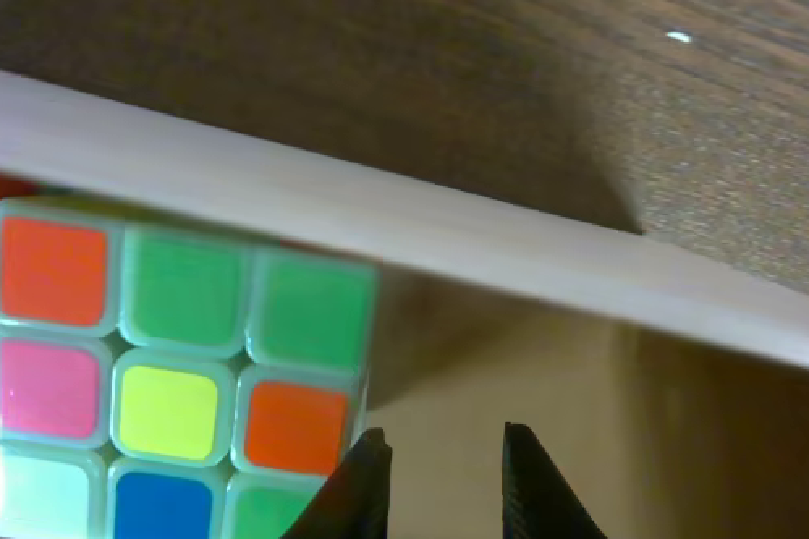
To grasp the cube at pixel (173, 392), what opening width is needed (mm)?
23 millimeters

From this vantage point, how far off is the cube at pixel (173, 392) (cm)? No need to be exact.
10 centimeters

